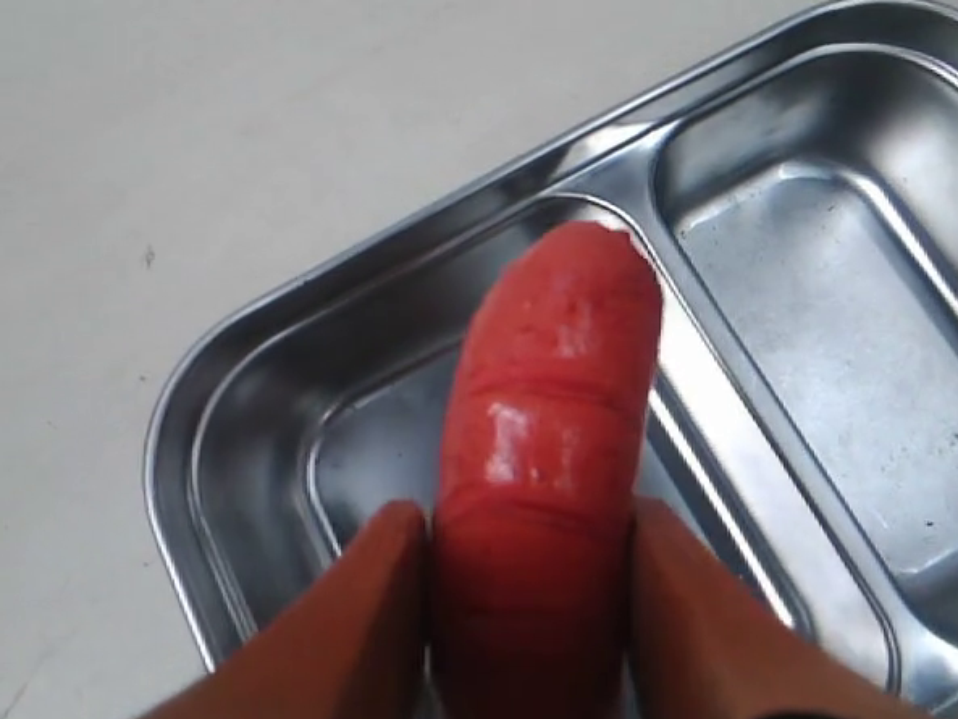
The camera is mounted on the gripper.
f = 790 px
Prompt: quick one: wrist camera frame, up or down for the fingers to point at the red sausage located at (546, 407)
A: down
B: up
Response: B

